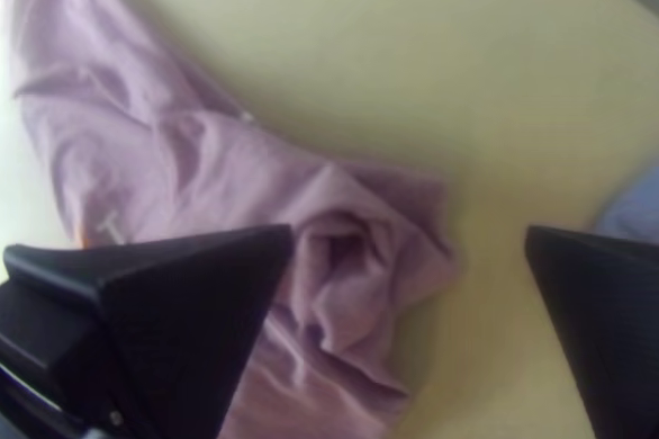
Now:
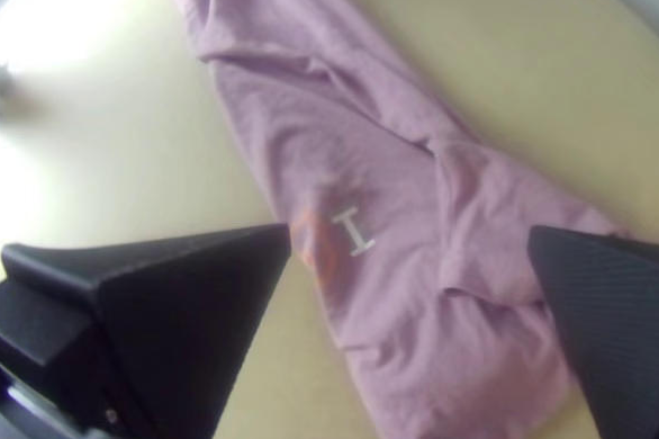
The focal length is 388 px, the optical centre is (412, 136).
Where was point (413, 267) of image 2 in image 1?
hidden
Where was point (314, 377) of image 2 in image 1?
hidden
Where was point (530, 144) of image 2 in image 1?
[284, 91]
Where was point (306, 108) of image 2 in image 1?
[77, 118]
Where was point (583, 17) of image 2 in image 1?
out of view
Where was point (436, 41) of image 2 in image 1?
[188, 4]
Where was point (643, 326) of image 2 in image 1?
on the gripper
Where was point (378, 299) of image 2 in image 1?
hidden
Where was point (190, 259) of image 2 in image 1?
on the gripper
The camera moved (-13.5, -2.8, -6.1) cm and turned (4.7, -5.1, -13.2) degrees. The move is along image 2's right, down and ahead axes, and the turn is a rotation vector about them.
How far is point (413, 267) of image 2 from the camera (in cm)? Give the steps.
Same point in image 1: hidden, so can't triangulate
Depth by eye ≈ 24.1 cm
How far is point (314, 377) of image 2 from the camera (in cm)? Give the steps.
Same point in image 1: hidden, so can't triangulate
Depth by eye ≈ 20.8 cm
